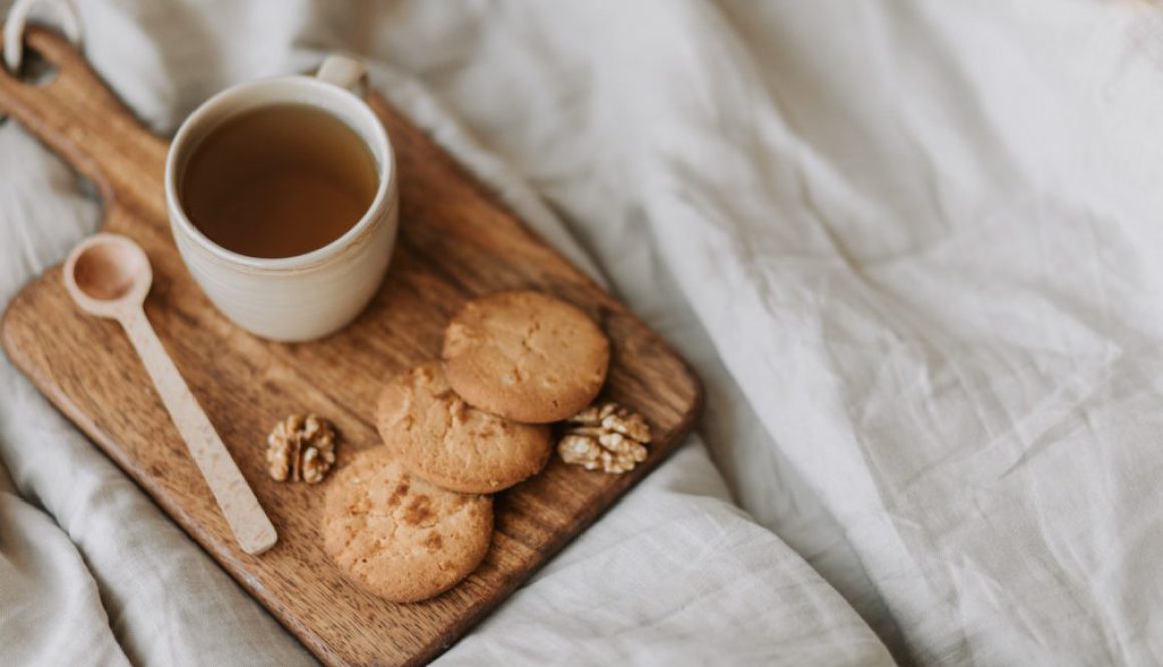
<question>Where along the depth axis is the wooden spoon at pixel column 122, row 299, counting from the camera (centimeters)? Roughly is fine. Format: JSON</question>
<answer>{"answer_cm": 57}</answer>
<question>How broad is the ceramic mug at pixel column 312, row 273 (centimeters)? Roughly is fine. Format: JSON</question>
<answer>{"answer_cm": 8}</answer>
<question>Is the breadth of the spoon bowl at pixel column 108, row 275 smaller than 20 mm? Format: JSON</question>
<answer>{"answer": false}</answer>
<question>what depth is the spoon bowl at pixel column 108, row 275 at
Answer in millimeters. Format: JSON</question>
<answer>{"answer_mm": 576}</answer>
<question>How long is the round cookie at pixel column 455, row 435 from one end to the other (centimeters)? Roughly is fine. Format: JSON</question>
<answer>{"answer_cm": 6}</answer>
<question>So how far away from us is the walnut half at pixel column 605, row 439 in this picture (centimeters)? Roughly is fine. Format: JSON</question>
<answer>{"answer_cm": 55}</answer>
